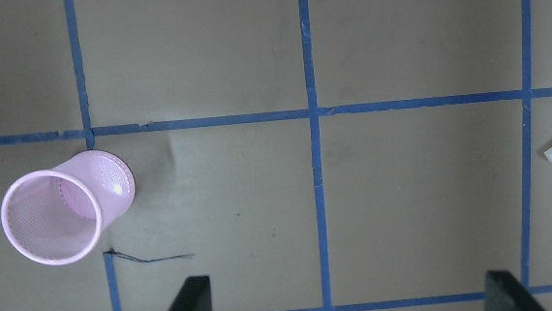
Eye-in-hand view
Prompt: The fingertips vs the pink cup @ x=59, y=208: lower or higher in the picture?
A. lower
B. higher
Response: A

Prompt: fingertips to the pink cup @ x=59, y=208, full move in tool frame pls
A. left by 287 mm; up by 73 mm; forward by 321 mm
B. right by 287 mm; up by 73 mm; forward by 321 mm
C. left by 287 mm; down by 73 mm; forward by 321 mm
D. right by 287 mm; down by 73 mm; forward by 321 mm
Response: C

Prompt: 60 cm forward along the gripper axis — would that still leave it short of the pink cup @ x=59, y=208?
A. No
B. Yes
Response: A

